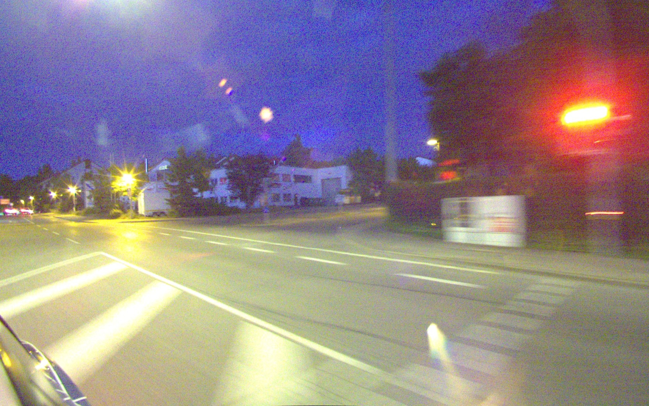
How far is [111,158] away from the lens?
3850cm

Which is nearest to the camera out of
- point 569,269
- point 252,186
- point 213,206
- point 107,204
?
point 569,269

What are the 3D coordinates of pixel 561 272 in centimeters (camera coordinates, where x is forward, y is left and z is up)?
(665, -478, -136)

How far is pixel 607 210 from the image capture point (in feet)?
25.6

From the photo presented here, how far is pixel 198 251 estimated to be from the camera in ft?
36.8

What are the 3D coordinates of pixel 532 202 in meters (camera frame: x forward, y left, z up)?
(9.65, -6.10, 0.00)

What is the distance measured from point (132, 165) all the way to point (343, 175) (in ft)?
107

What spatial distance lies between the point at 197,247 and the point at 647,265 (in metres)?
12.3

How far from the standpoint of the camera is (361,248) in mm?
11466

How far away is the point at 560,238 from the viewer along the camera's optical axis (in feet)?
29.2

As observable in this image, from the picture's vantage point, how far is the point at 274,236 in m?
16.1

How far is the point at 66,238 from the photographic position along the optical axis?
17321 millimetres

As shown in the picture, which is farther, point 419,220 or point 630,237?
point 419,220

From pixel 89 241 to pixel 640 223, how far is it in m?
20.0

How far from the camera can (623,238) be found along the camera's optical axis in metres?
7.99

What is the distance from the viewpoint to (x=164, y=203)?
35.1 m

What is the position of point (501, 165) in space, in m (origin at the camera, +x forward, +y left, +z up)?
(26.94, -14.50, 2.78)

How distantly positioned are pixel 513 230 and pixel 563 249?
124 centimetres

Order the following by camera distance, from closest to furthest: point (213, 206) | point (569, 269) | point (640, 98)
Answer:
point (569, 269), point (640, 98), point (213, 206)

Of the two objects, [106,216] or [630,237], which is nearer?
[630,237]

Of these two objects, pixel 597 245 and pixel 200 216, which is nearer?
pixel 597 245

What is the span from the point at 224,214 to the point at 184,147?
747 cm

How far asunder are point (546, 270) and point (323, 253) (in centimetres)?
567
